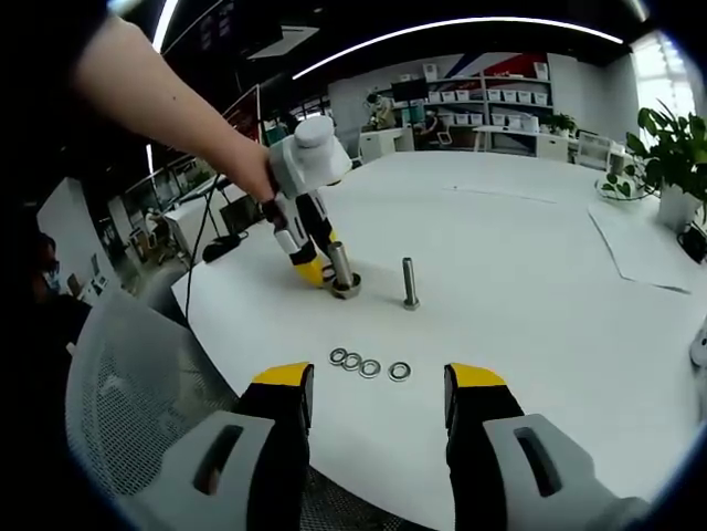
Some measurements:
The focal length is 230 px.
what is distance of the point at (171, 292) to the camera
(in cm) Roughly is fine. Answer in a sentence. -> Looking through the camera, the point at (171, 292) is about 42 centimeters away.
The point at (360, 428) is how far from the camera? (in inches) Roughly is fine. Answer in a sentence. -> The estimated depth of the point at (360, 428) from the camera is 6 inches.
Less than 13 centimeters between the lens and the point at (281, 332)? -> no
